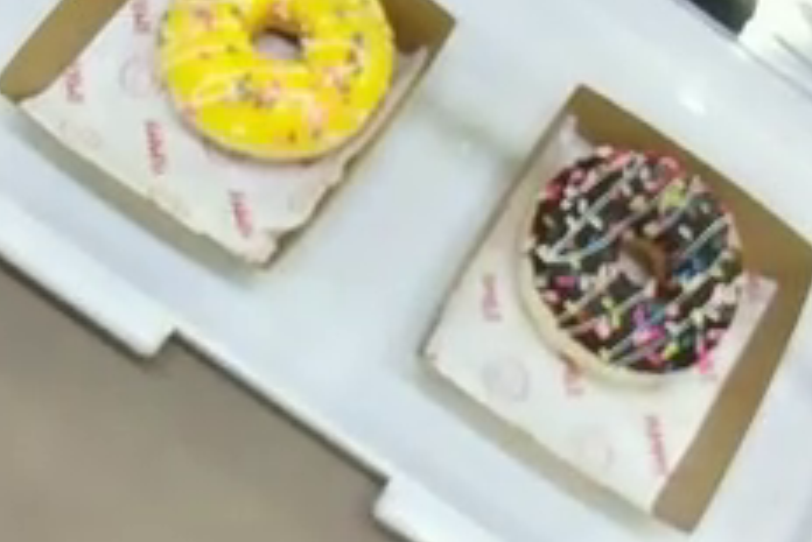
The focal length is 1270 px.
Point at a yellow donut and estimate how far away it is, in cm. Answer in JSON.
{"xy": [299, 92], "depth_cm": 48.3}
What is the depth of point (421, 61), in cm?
52.0
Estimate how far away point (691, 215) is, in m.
0.496
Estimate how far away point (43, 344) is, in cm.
48.2
